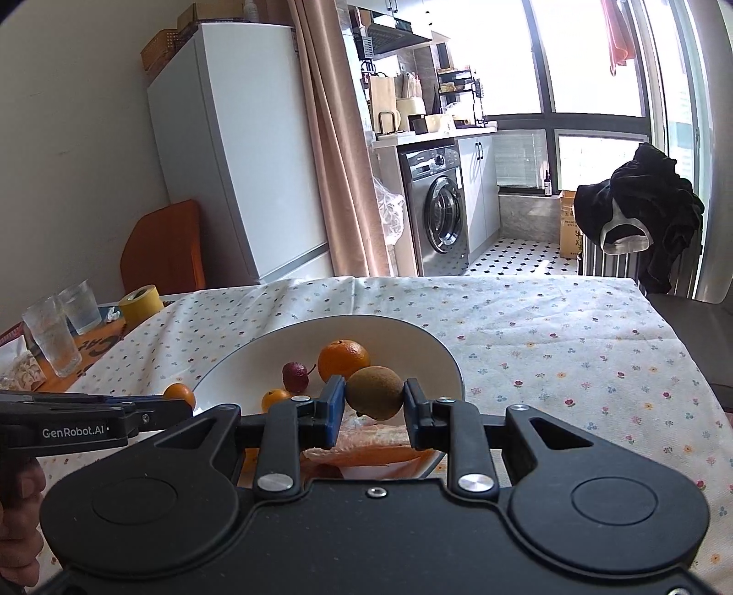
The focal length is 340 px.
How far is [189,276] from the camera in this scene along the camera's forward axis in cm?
98.3

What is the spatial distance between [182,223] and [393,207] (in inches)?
34.31

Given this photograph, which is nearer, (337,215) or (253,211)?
(253,211)

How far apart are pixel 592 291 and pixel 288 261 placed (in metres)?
0.963

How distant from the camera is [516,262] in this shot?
2.205 m

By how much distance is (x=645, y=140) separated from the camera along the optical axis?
1.651 metres

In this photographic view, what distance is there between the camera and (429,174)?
5.549ft

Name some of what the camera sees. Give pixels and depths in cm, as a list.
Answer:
- brown kiwi (374, 392): 12.3 cm
- plate (257, 355): 29.3 cm

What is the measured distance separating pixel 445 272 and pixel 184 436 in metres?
1.970

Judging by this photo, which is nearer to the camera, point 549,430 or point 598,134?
point 549,430

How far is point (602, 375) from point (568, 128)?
2.551m

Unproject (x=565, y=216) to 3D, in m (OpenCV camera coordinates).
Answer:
(1.287, -0.585, 2.031)

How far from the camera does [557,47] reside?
169.2 cm

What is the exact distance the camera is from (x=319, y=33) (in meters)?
0.951

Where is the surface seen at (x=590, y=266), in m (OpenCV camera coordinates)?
(0.729, -0.123, 0.996)

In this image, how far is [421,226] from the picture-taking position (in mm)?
1714

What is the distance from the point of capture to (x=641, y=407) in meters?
0.188

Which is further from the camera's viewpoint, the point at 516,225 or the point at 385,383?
the point at 516,225
